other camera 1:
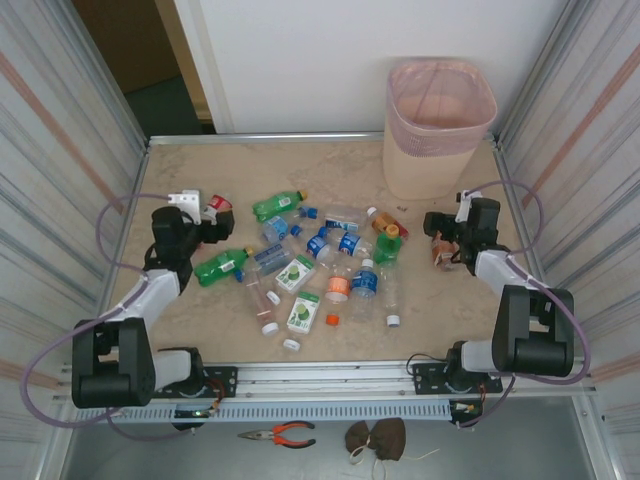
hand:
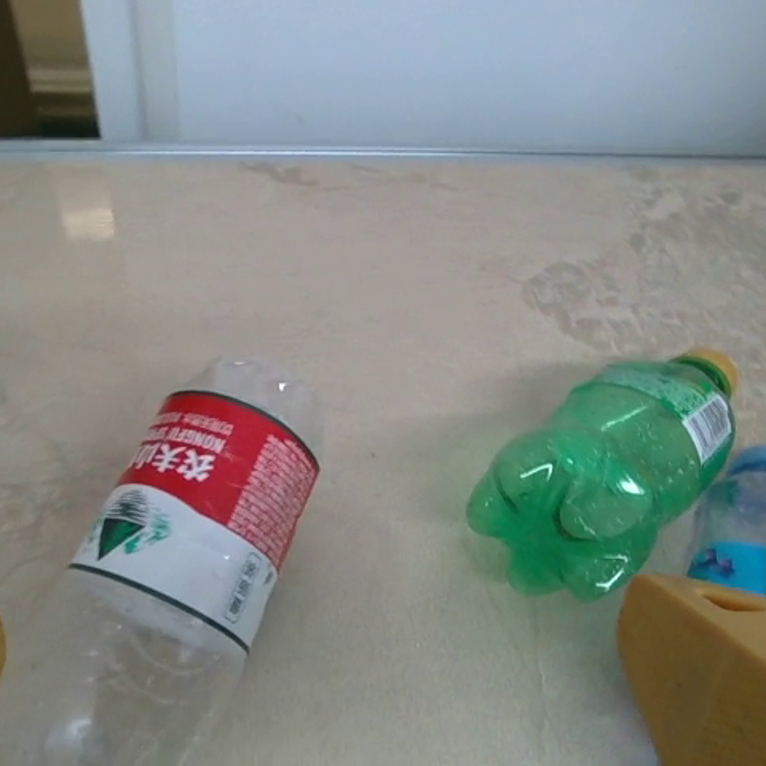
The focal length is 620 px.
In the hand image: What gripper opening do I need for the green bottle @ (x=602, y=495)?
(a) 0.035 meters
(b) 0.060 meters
(b) 0.060 meters
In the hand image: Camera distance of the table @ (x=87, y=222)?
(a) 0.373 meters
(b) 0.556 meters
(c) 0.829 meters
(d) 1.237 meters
(a) 0.373 meters
